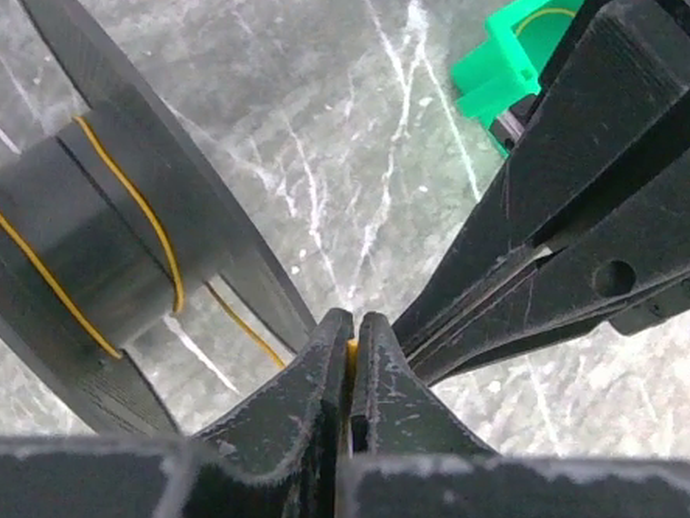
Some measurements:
Operator: whats closer to the camera point (84, 333) or point (561, 151)
Options: point (84, 333) | point (561, 151)
Robot: point (561, 151)
Operator: depth of point (637, 83)
Options: 40 millimetres | 70 millimetres | 120 millimetres | 207 millimetres
Robot: 120 millimetres
Operator: Tell me the distance between the camera and point (283, 28).
Options: 202 millimetres | 392 millimetres | 761 millimetres
Robot: 392 millimetres
